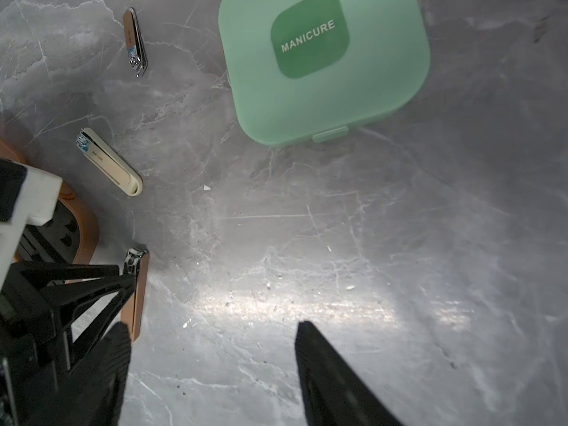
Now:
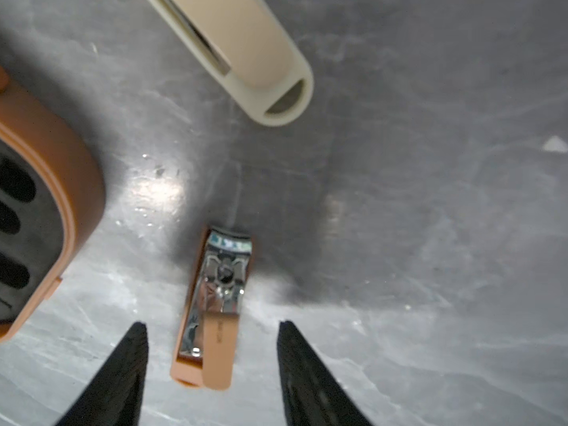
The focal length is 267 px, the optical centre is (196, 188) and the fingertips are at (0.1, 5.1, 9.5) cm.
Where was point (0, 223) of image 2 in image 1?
[66, 243]
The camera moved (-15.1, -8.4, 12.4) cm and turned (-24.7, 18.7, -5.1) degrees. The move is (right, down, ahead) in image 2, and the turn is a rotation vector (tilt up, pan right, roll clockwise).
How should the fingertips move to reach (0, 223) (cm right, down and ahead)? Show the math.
Match in image 1: (66, 243)
Lens distortion: small, but non-square pixels can throw off triangulation
Estimated depth ≈ 9.3 cm
Right of the camera = (x - centre x) · depth / focal length = (0 - 196) · 9.3 / 267 = -6.8 cm
Down from the camera = (y - centre y) · depth / focal length = (223 - 188) · 9.3 / 267 = 1.2 cm
From the fingertips = (right, down, depth) - fingertips = (-6.8, 1.2, 9.3) - (0.1, 5.1, 9.5) = (-6.9, -3.9, -0.2) cm
Between the fingers? no
